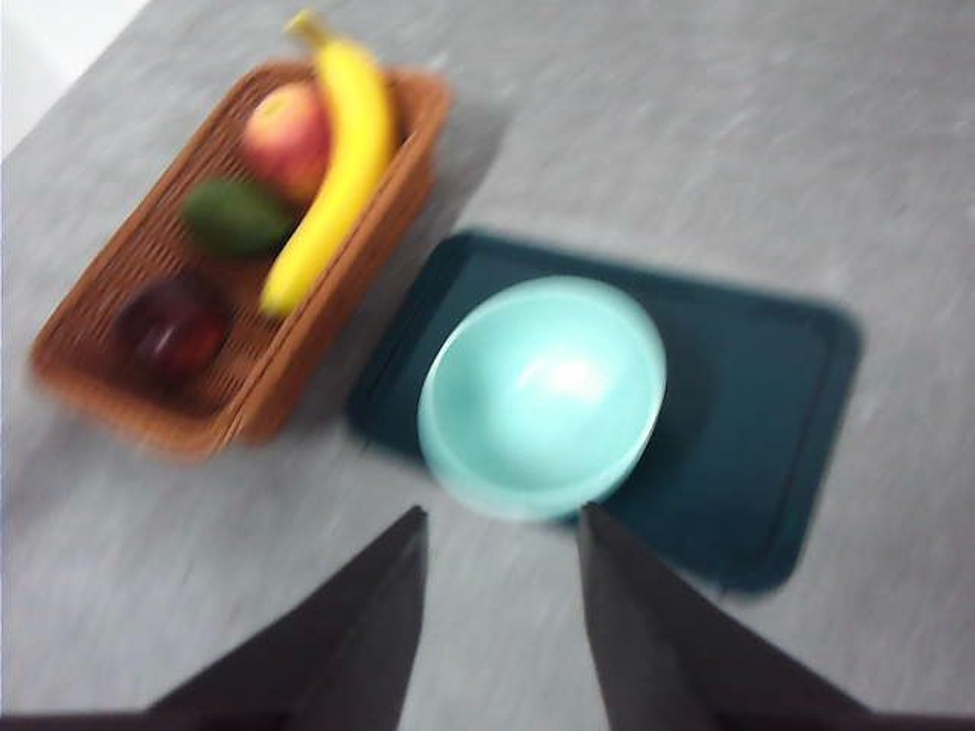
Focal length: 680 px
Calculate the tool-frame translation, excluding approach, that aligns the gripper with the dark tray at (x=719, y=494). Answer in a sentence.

It's 4.3 inches to the right and 4.5 inches down in the gripper's frame.

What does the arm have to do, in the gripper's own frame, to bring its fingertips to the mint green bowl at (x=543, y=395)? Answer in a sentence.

Move 1.0 inches to the right, 3.5 inches down and 10.2 inches forward.

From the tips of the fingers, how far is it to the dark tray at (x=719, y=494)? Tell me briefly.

9.8 inches in a straight line.

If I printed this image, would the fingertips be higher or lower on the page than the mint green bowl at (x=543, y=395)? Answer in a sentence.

In the image, the fingertips appear lower than the mint green bowl at (x=543, y=395).

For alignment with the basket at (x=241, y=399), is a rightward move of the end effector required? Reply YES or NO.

NO

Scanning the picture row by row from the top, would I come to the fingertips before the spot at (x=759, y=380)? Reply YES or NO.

NO.

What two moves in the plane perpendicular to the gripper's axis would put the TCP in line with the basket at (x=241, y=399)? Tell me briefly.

Go 5.6 inches to the left and 3.3 inches down.

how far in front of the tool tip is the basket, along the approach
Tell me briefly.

Around 9.5 inches forward.

